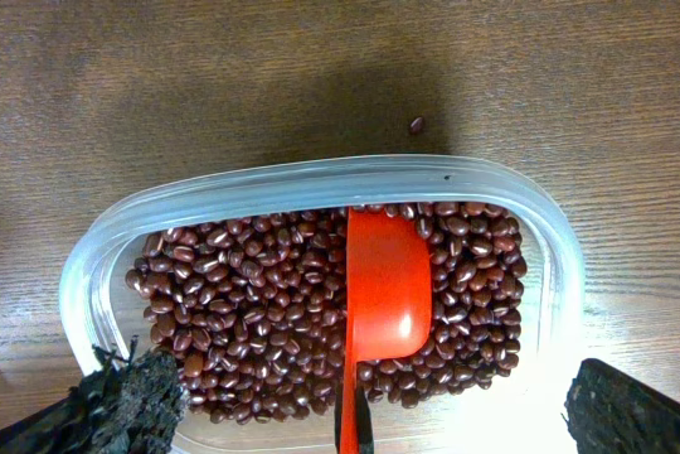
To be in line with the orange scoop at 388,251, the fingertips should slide 0.1 inches right.
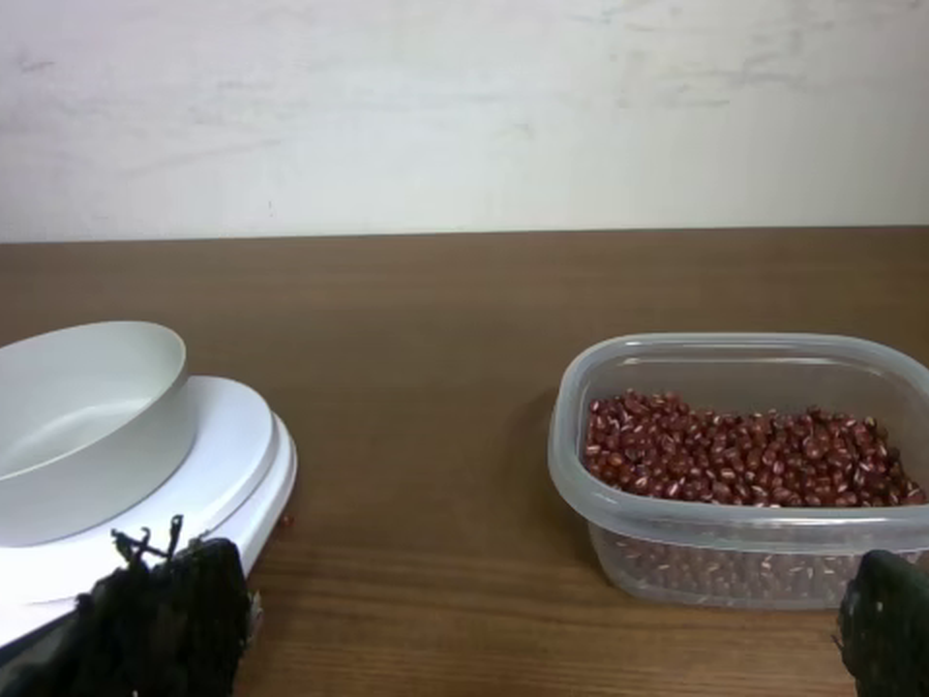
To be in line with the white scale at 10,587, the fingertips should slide 8.5 inches left.
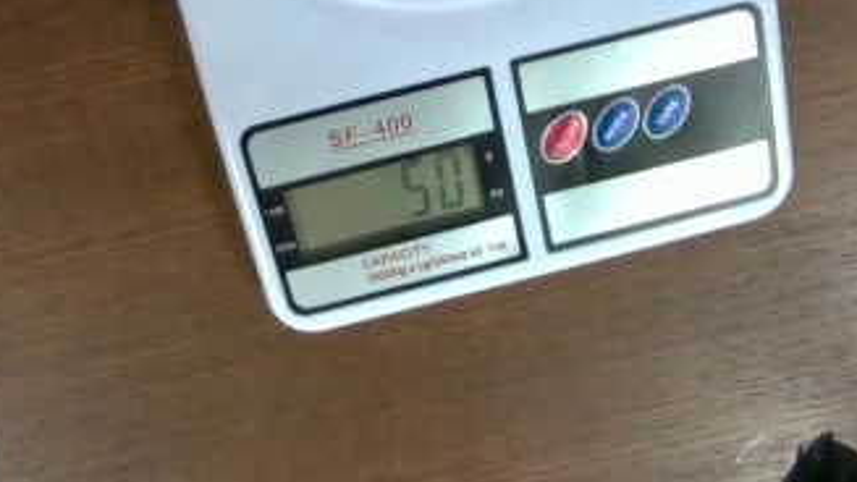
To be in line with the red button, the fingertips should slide 1.8 inches right.
